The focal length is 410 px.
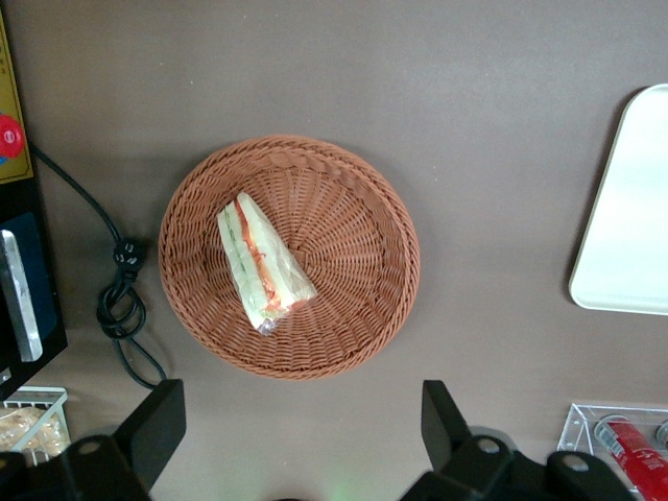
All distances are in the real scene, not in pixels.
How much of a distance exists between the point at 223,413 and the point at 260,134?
1.341ft

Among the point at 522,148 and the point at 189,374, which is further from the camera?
the point at 189,374

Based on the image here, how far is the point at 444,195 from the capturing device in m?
0.479

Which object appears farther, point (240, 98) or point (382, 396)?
point (382, 396)

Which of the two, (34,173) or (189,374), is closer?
(34,173)

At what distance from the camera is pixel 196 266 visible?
1.620 feet

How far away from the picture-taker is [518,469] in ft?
0.330

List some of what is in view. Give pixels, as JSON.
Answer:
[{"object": "black cable", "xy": [116, 302]}]

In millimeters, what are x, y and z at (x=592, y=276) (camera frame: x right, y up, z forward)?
(322, -25, 507)

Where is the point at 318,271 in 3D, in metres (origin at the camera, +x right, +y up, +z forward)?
(-0.022, -0.020, 0.499)

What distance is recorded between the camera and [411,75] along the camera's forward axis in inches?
17.08

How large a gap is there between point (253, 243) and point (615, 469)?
0.638 m

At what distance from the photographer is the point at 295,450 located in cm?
62.3

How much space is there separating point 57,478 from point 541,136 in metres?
0.501

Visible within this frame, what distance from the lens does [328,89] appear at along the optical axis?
0.440 metres

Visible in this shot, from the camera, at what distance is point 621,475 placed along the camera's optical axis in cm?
60.8

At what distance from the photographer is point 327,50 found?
427mm

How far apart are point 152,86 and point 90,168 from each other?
12.7cm
